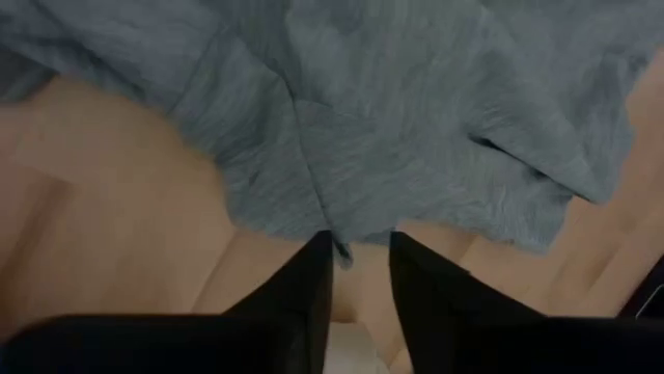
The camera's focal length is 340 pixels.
Along the optical axis, the point at <616, 88> is offset behind the point at <337, 73> by 5.1 cm.
The actual distance between the point at <616, 88> and the point at <256, 154> is close to 22.4 cm.
The point at <461, 28> lies at roughly 16.5 cm from the camera.
The z-distance from the camera to the point at <192, 273> is 16.7 cm.
The 3D distance between the point at <513, 75> and the point at <337, 73> comes to 9.6 cm.
In this image, the depth of the point at <513, 75> is roughly 17.8 cm.
In the real scene, the point at <192, 273> and the point at <461, 28> are separated by 18.1 cm, point to point.
The camera sees the point at <256, 154> at a depth of 15.6 cm.
